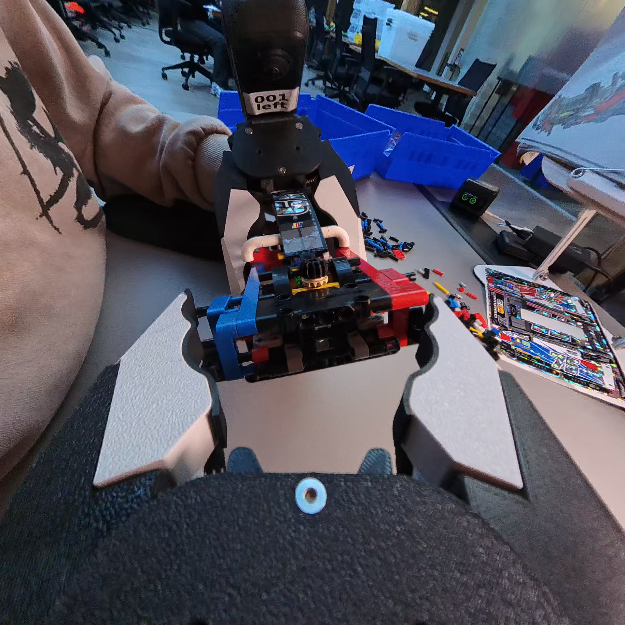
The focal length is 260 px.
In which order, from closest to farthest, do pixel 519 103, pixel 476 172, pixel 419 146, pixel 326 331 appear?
pixel 326 331 < pixel 419 146 < pixel 476 172 < pixel 519 103

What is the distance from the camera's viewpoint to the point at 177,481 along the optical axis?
6.2cm

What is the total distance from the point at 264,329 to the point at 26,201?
0.207m

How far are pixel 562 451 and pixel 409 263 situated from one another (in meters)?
0.378

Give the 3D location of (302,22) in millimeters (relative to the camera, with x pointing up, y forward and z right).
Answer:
(148, 134, -5)

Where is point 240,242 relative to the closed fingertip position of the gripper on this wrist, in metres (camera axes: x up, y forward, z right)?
(0.038, 0.045, -0.054)

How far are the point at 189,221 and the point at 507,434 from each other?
0.357 meters

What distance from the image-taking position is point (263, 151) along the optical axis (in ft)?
0.675

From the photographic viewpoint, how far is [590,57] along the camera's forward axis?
1.158 ft

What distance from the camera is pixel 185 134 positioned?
0.264 metres

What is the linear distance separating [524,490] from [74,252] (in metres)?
0.302

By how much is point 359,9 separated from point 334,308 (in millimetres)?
5472

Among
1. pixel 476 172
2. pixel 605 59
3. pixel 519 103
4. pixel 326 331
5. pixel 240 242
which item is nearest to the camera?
pixel 326 331

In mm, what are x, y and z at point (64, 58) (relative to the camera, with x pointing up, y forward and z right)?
(243, 251, -237)

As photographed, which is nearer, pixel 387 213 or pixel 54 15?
pixel 54 15

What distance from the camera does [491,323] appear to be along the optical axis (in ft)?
1.167

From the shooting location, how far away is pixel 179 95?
113.05 inches

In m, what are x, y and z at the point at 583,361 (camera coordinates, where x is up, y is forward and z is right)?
(-0.062, 0.329, 0.341)

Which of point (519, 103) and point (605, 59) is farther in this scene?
point (519, 103)

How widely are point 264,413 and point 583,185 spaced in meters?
0.444

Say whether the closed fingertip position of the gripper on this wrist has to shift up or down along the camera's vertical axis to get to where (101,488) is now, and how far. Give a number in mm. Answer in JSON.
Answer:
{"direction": "down", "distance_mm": 51}

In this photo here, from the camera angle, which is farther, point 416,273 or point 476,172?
point 476,172

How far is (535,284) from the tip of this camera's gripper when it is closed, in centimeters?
45.7

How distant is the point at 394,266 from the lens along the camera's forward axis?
39.6 centimetres

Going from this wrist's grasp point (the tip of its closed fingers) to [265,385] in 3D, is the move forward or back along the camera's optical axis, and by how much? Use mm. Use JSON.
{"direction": "forward", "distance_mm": 75}

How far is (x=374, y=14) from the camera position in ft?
11.097

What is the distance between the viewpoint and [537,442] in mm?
63
